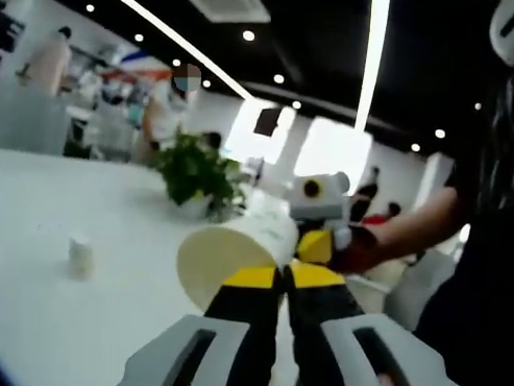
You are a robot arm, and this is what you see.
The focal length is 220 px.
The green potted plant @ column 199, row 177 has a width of 23.6 cm.
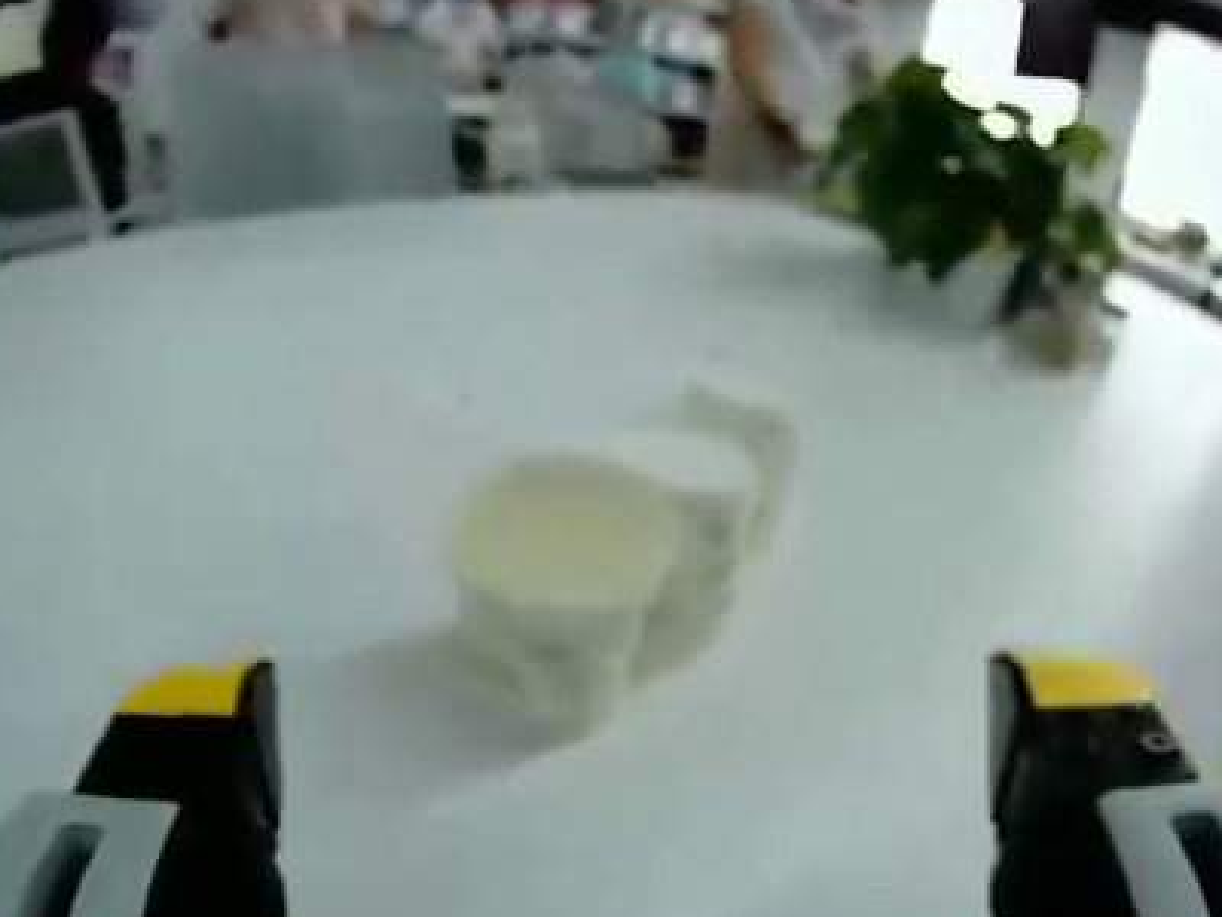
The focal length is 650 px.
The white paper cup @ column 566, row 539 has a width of 6.2 cm.
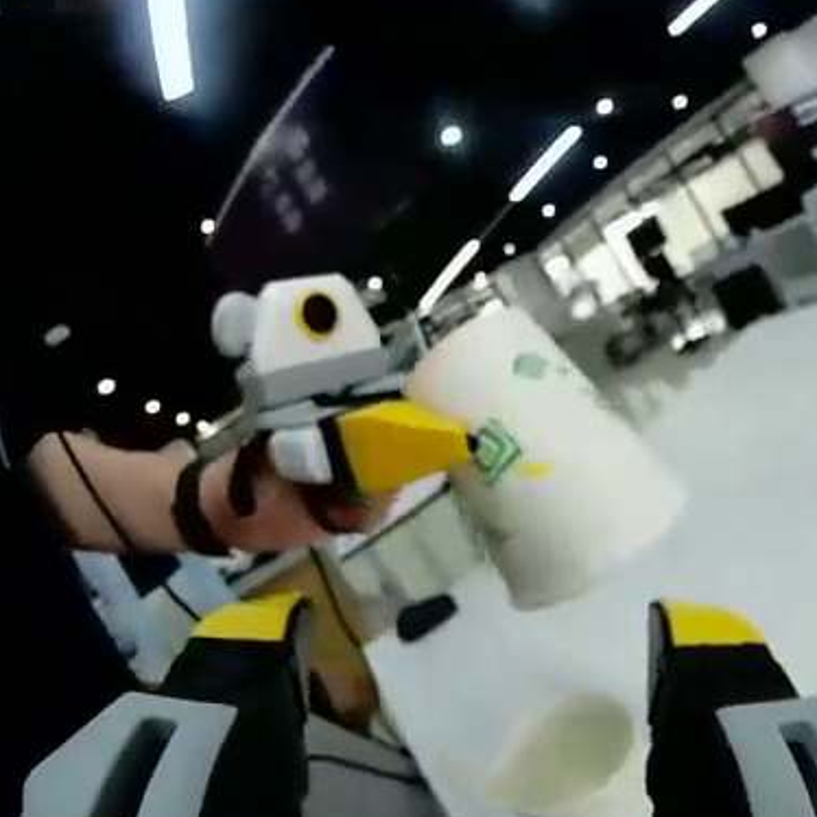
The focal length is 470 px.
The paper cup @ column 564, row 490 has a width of 5.1 cm.
